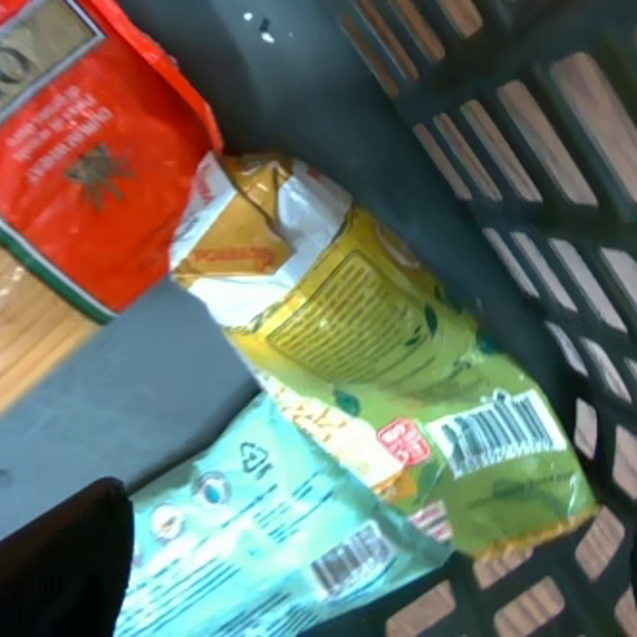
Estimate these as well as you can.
Operator: To get to the pasta packet at 377,365, must the teal packet at 275,543 move right or left in the picture?
Robot: right
Operator: Toward the teal packet at 275,543 in the image: is the pasta packet at 377,365 moved up or down?
Robot: down
